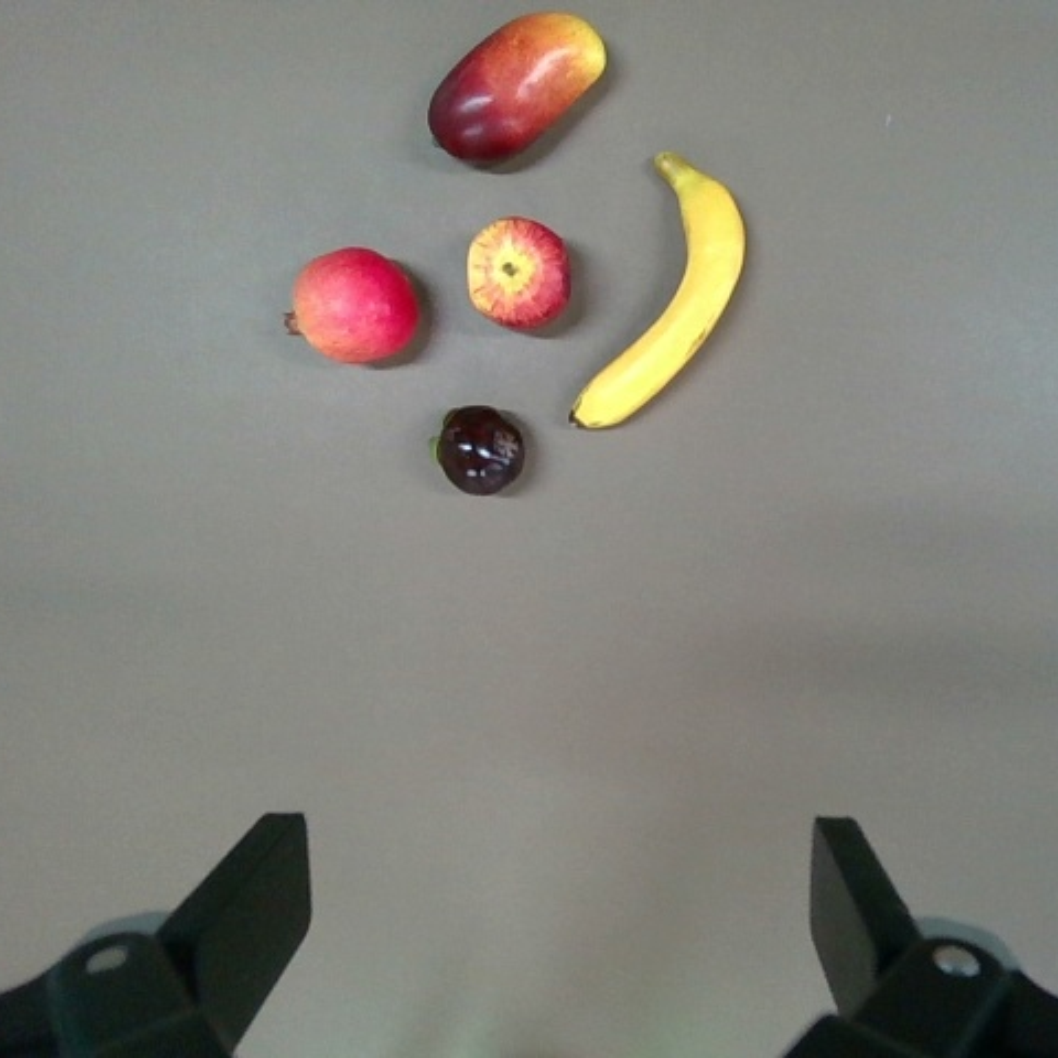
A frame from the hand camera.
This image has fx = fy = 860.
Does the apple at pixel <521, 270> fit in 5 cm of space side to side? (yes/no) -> no
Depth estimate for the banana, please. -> 56.9 cm
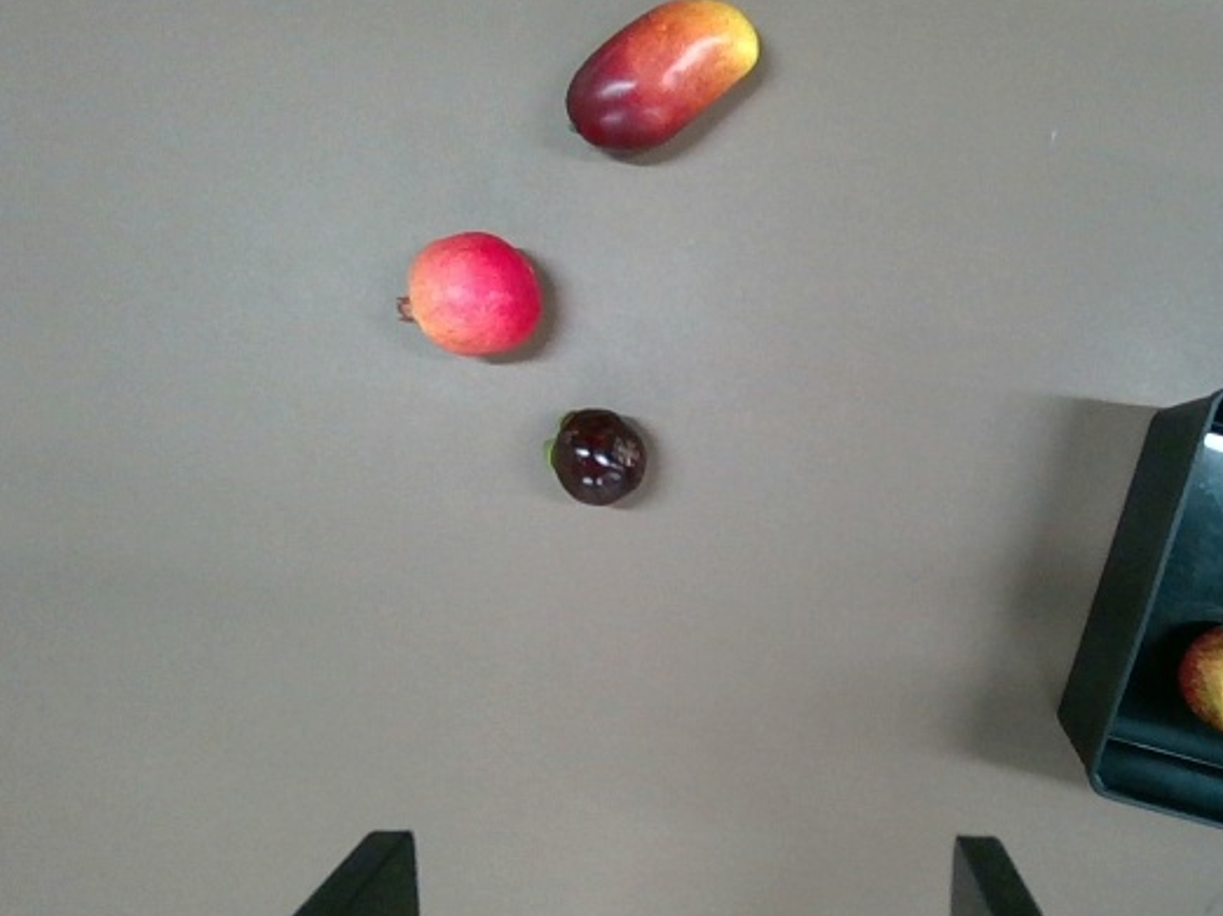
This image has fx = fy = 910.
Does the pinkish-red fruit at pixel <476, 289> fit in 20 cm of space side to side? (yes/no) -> yes
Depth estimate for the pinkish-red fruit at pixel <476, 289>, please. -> 53.9 cm
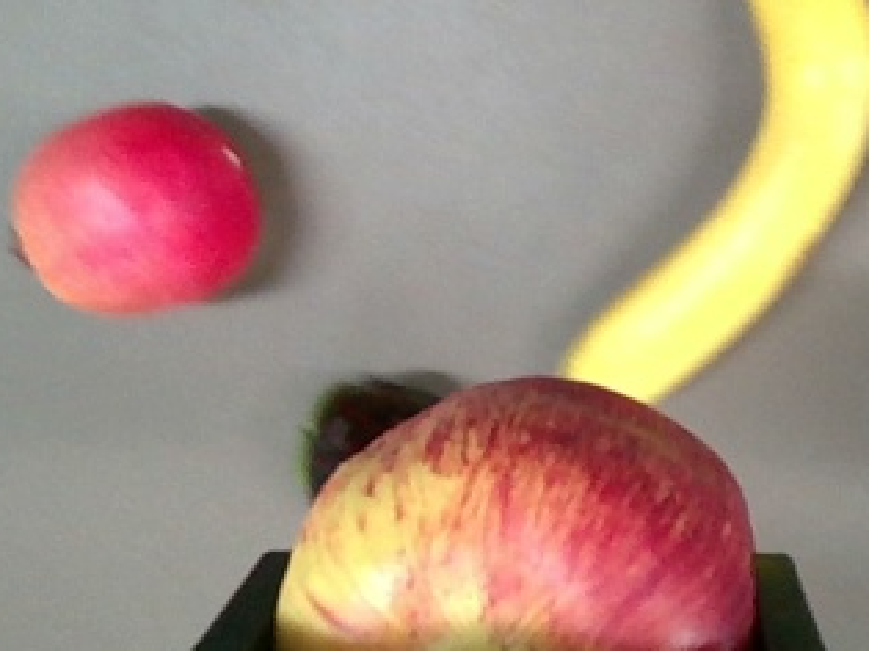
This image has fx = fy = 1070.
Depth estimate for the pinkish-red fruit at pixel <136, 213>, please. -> 35.0 cm
